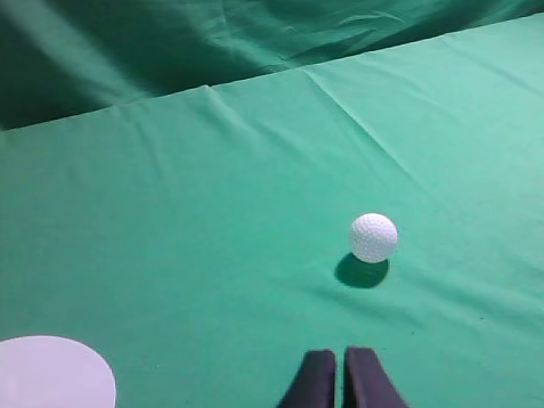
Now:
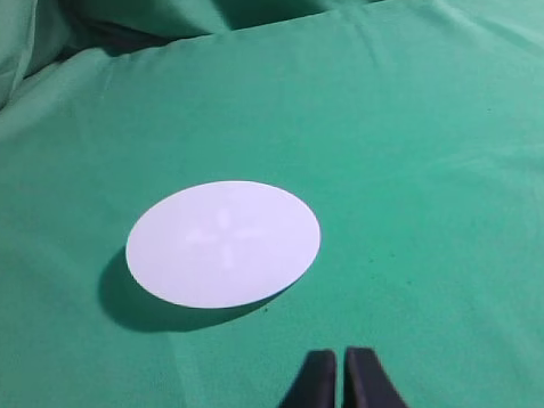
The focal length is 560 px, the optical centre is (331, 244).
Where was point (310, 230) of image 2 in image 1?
[105, 384]
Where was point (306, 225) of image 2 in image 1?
[100, 379]
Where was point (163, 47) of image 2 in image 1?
out of view
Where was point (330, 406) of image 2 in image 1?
on the gripper
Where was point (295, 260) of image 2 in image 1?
out of view
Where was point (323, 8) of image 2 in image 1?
[101, 104]
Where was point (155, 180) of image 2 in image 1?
out of view
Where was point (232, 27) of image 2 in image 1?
[0, 127]
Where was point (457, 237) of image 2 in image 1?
[243, 372]
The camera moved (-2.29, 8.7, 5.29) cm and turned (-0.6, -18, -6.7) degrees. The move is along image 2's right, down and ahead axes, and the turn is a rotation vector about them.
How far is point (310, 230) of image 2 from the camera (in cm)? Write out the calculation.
Same point in image 1: (105, 384)
Lens distortion: small
Without the rotation = (105, 384) rotated by (0.6, 18, 6.7) degrees = (279, 352)
Disparity in y = 352 - 230 = 122 px
Pixels from centre = 352 - 244 = 108 px
Depth = (focal length · move down - pixels from centre · move ahead) / disparity = (560 · 8.7 - 108 · 5.29) / 122 = (4872 - 571.32) / 122 = 4300.68 / 122 = 35.3 cm
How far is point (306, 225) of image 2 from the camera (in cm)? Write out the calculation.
Same point in image 1: (100, 379)
Lens distortion: small
Without the rotation = (100, 379) rotated by (0.6, 18, 6.7) degrees = (275, 347)
Disparity in y = 347 - 225 = 122 px
Pixels from centre = 347 - 244 = 103 px
Depth = (focal length · move down - pixels from centre · move ahead) / disparity = (560 · 8.7 - 103 · 5.29) / 122 = (4872 - 544.87) / 122 = 4327.13 / 122 = 35.5 cm
